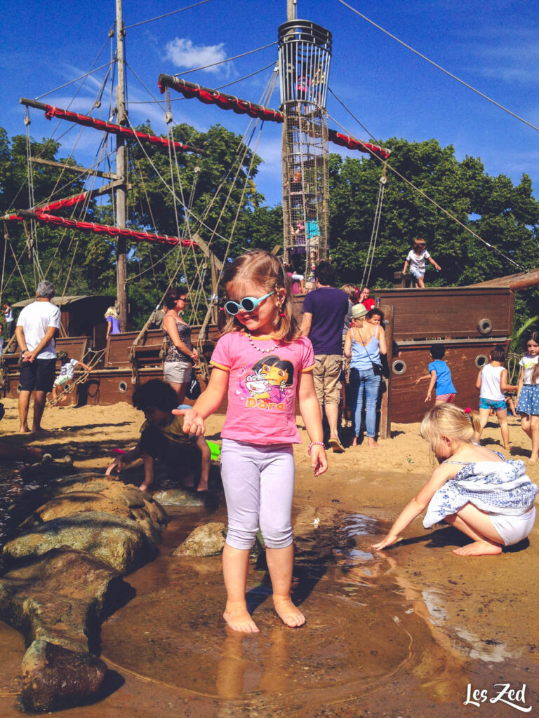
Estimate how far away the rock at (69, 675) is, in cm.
219.3
